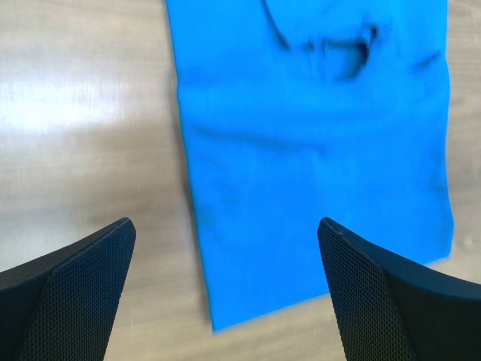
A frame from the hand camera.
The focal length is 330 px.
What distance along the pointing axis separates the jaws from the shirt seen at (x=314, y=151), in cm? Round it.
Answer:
10 centimetres forward.
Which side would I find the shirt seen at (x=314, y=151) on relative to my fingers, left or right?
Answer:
I'm going with right.
